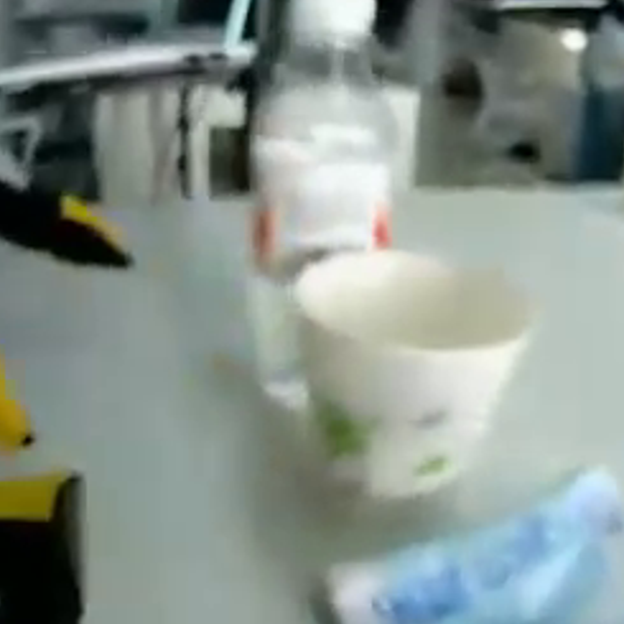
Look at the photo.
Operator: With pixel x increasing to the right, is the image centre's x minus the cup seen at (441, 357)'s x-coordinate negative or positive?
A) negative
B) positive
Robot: A) negative
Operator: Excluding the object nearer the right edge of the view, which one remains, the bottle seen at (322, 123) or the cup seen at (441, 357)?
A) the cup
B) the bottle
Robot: B) the bottle
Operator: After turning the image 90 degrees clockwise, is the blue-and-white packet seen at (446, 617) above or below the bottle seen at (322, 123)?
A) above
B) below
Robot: B) below
